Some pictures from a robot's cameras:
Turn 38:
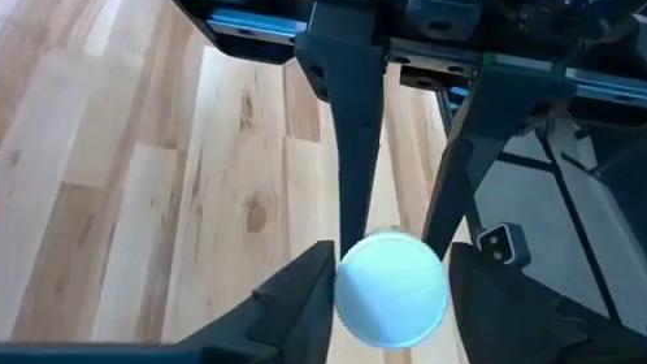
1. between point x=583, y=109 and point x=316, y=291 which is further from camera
It would be point x=583, y=109.
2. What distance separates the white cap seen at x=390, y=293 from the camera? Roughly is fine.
That's 97mm.
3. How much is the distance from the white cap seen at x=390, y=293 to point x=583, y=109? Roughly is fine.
Just about 108mm.
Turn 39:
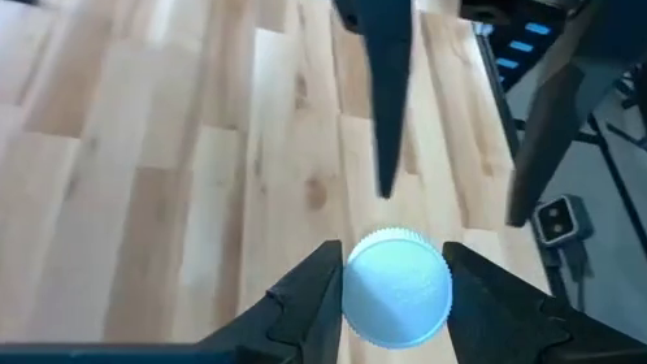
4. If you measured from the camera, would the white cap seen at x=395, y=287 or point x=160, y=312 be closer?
It looks like the white cap seen at x=395, y=287 is nearer.
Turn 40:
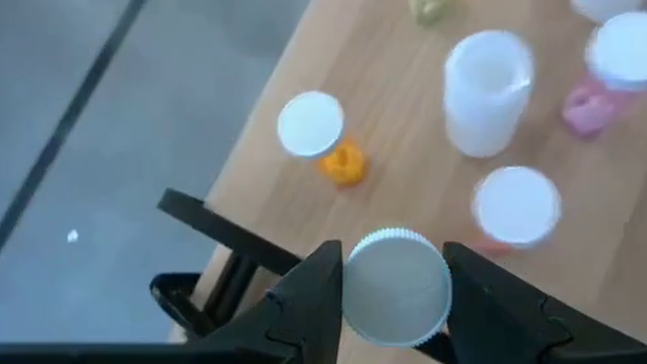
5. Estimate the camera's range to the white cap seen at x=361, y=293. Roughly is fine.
About 96mm.
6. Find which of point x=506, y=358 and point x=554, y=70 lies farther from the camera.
Point x=554, y=70, by depth.
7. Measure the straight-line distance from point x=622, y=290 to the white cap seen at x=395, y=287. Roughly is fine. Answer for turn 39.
Looks like 1867mm.
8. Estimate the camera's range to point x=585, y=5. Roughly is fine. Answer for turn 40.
Roughly 197mm from the viewpoint.
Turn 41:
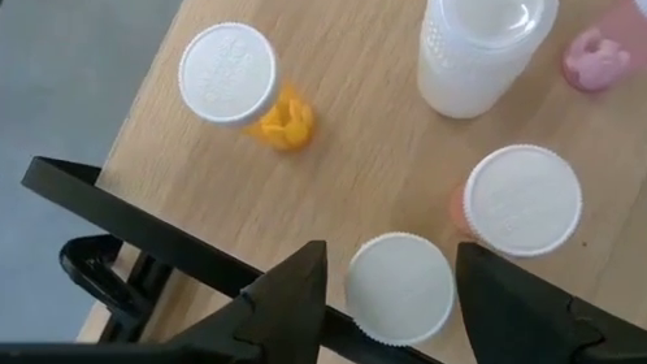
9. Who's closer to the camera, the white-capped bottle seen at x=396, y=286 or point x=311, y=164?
The white-capped bottle seen at x=396, y=286, I think.
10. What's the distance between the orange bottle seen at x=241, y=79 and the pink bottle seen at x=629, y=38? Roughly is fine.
Roughly 112mm in a straight line.
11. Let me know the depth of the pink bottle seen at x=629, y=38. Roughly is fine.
Estimated at 115mm.
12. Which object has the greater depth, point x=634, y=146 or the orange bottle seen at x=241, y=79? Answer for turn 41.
Point x=634, y=146 is further away.
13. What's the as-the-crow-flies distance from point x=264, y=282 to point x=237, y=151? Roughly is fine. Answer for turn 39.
Best guess: 123mm.
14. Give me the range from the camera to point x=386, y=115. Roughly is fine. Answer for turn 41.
It's roughly 163mm from the lens.
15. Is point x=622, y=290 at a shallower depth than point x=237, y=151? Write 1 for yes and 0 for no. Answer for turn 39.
0
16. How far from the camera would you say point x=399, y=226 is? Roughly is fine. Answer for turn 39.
That's 401mm.
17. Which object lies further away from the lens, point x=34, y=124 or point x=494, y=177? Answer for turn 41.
point x=34, y=124
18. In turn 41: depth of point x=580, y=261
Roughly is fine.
Roughly 145mm.
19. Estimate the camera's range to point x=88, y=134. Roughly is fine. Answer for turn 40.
Somewhere near 1626mm.
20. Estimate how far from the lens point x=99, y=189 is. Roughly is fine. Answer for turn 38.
It's 349mm away.
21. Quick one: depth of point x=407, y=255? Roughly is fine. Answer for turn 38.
The depth is 97mm.
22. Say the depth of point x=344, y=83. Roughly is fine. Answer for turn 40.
232mm or so.
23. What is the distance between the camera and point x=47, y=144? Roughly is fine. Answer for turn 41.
About 1377mm.
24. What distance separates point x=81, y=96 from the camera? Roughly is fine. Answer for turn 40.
Somewhere near 1674mm.
